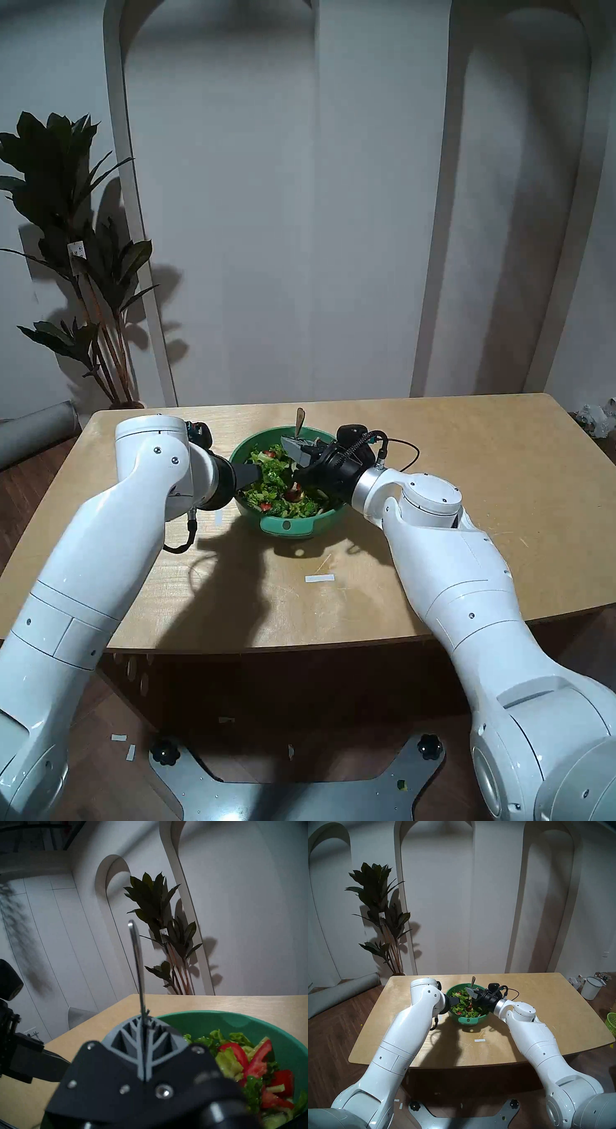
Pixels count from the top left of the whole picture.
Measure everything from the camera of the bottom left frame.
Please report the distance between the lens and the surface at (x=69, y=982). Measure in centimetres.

213.6

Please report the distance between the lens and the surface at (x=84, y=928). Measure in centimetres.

236.0

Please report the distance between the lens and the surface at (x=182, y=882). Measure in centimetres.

137.8

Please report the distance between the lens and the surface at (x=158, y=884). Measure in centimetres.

116.5

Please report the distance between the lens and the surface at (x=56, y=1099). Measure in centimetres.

4.6

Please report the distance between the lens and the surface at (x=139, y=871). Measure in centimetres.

149.0

